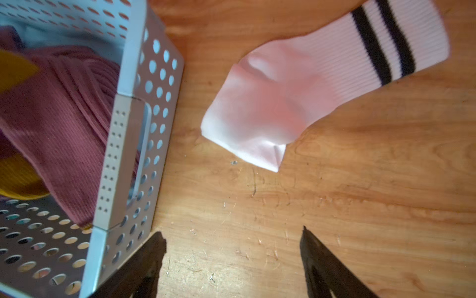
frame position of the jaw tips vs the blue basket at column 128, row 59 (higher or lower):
Lower.
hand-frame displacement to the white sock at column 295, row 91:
Right by 2.2 inches, up by 2.4 inches and forward by 3.8 inches.
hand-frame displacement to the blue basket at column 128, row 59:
Left by 2.5 inches, up by 3.4 inches and forward by 1.9 inches.
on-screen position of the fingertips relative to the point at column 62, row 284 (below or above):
Above.
